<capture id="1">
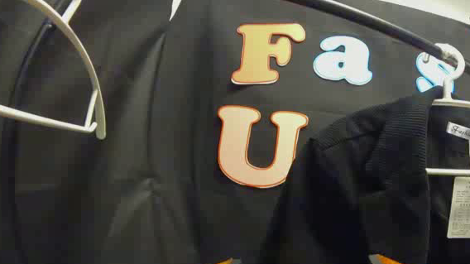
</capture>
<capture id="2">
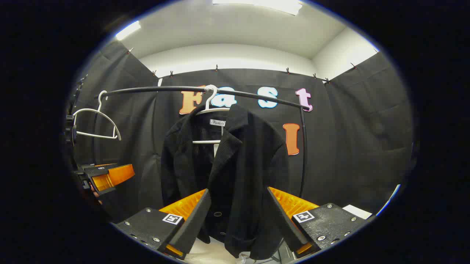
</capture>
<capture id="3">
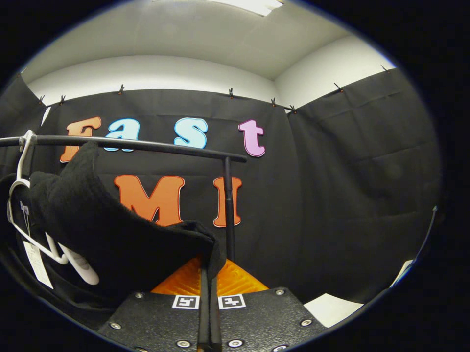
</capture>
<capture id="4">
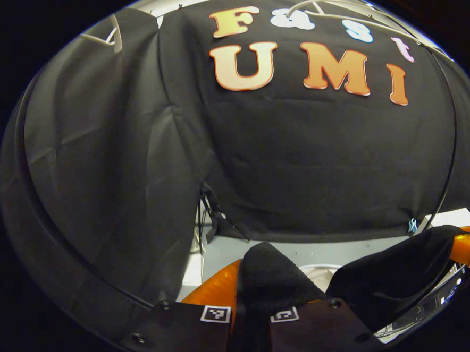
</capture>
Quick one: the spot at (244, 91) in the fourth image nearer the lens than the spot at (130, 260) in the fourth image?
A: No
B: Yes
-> A
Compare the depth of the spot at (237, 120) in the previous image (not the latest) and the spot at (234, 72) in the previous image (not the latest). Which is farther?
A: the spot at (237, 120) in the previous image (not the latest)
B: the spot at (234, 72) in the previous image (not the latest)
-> B
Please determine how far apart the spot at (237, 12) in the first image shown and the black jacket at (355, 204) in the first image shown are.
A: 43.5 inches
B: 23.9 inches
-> A
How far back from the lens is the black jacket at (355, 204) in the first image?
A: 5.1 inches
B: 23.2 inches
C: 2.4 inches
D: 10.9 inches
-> D
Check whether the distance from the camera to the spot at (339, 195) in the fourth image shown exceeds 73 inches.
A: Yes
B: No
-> B
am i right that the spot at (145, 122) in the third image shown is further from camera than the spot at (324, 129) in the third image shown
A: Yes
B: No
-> B
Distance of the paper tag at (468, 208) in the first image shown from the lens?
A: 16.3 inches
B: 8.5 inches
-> B
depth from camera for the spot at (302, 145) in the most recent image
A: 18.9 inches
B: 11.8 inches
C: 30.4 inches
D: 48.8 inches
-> C
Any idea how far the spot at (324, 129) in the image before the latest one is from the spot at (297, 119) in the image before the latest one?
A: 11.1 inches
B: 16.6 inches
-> A
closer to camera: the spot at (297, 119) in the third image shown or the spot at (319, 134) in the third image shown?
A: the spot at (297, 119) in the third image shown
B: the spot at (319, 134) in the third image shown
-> B
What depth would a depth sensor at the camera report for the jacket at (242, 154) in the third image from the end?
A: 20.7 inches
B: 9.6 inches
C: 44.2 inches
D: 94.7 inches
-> B
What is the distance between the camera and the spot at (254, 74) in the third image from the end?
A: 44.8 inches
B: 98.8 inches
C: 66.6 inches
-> A
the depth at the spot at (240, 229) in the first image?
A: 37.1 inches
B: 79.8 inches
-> A
